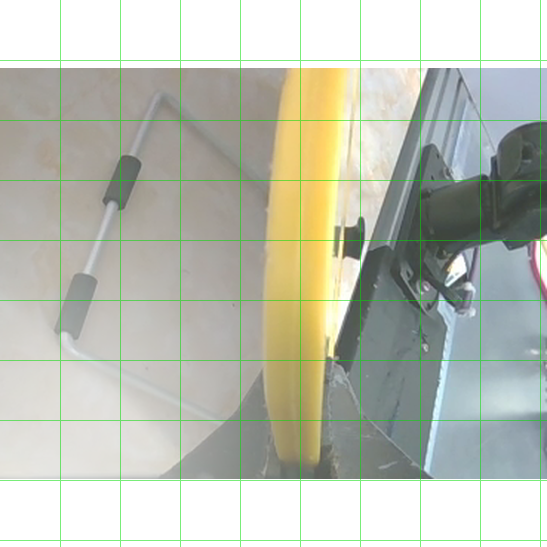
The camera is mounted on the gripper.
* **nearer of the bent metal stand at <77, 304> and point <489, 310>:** the bent metal stand at <77, 304>
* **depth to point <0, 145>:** 23.5 cm
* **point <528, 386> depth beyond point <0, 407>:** 50.0 cm
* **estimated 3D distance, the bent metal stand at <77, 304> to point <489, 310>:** 53.3 cm
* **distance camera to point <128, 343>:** 26.0 cm
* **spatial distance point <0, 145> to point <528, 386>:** 66.9 cm
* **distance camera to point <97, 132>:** 27.4 cm
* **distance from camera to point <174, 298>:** 28.7 cm
